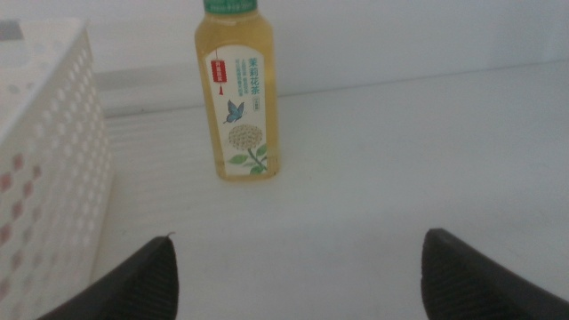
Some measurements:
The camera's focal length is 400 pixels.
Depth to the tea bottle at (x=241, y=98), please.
Seen from the camera, the tea bottle at (x=241, y=98) lies at a depth of 31.1 cm.

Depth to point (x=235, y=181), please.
Seen from the camera, point (x=235, y=181) lies at a depth of 37.1 cm.

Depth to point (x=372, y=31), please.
Seen from the camera, point (x=372, y=31) lies at a depth of 49.4 cm.

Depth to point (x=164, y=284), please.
Seen from the camera, point (x=164, y=284) lies at a depth of 10.7 cm.

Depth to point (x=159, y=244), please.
Seen from the camera, point (x=159, y=244) lies at a depth of 10.8 cm.

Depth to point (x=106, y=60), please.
Seen from the camera, point (x=106, y=60) lies at a depth of 45.4 cm.

